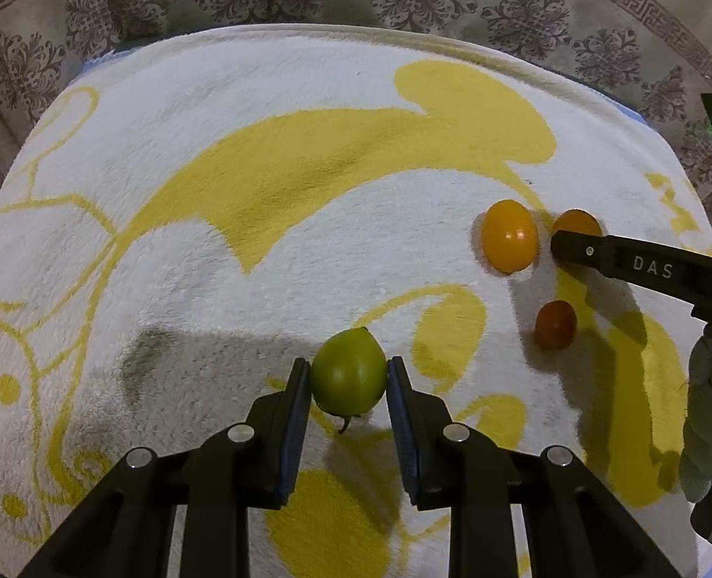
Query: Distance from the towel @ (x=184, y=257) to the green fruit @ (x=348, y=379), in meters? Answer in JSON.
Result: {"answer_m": 0.113}
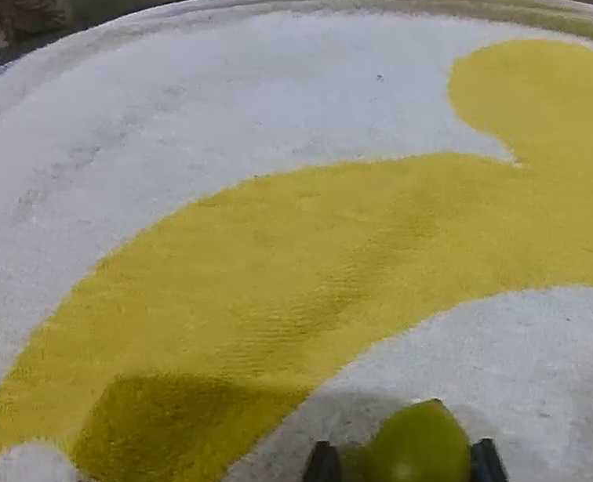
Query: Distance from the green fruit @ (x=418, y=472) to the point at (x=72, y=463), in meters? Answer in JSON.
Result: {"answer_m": 0.098}
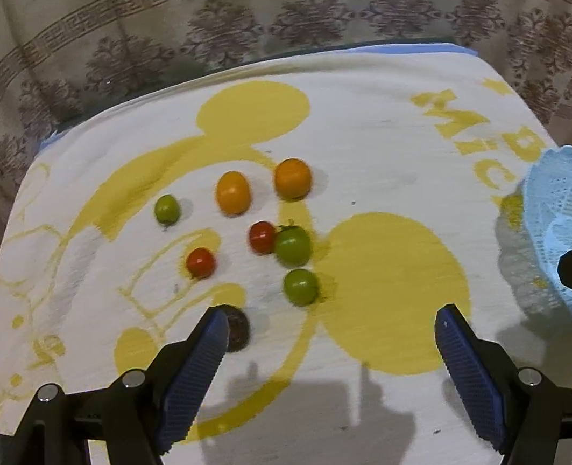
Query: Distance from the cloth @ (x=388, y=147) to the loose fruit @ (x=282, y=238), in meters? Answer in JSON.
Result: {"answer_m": 0.165}
